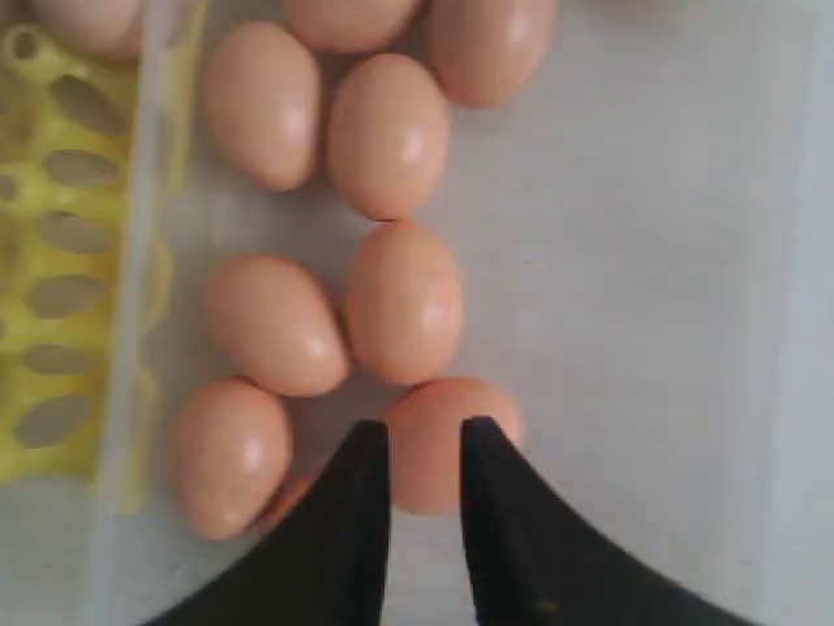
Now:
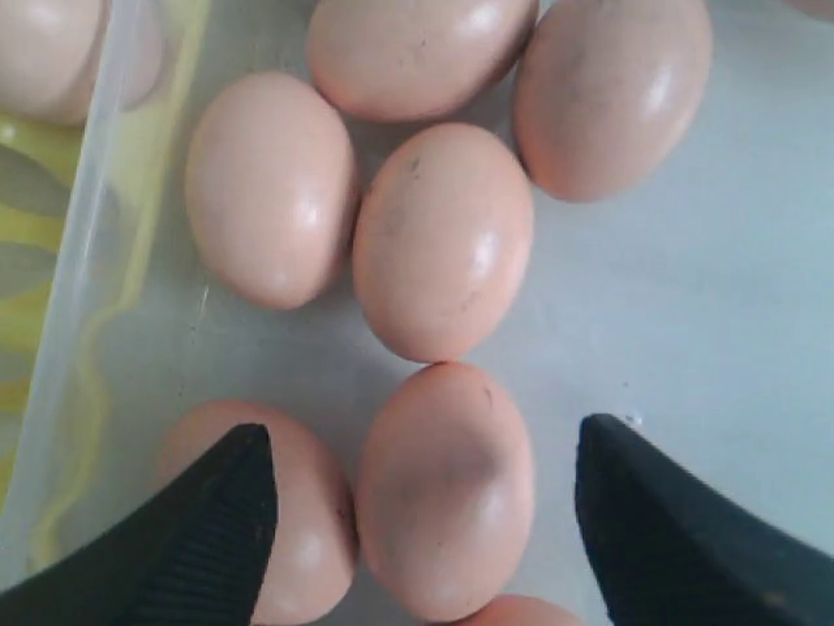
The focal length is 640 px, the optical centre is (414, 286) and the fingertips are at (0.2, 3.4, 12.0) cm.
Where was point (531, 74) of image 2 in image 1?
[436, 19]
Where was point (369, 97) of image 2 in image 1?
[328, 38]
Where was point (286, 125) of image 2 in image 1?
[273, 58]
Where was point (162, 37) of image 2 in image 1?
out of view
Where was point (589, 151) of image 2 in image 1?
[477, 70]
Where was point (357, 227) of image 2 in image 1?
[327, 132]
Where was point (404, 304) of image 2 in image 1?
[364, 178]
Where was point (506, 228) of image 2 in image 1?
[427, 123]
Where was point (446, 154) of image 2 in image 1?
[384, 75]
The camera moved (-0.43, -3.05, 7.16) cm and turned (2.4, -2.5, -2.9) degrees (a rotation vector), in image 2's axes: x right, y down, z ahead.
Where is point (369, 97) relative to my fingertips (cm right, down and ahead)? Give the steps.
In image 1: (328, 38)
Lens distortion: small, but the parallax is too slight for a reliable depth
Depth by eye ≈ 14.4 cm
Right of the camera = (x - centre x) × depth / focal length = (369 - 414) × 14.4 / 640 = -1.0 cm
Down from the camera = (y - centre y) × depth / focal length = (97 - 286) × 14.4 / 640 = -4.3 cm
Offset = (right, down, depth) - fingertips = (-1.0, -4.3, 14.4) - (0.2, 3.4, 12.0) = (-1.2, -7.7, 2.4) cm
Would closing now pinch that exact spot? no
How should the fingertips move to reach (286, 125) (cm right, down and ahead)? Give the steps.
In image 1: (273, 58)
Lens distortion: too large to triangulate
Depth by eye ≈ 14.0 cm
Right of the camera = (x - centre x) × depth / focal length = (286 - 414) × 14.0 / 640 = -2.8 cm
Down from the camera = (y - centre y) × depth / focal length = (125 - 286) × 14.0 / 640 = -3.5 cm
Offset = (right, down, depth) - fingertips = (-2.8, -3.5, 14.0) - (0.2, 3.4, 12.0) = (-3.0, -6.9, 2.0) cm
Would closing now pinch that exact spot? no
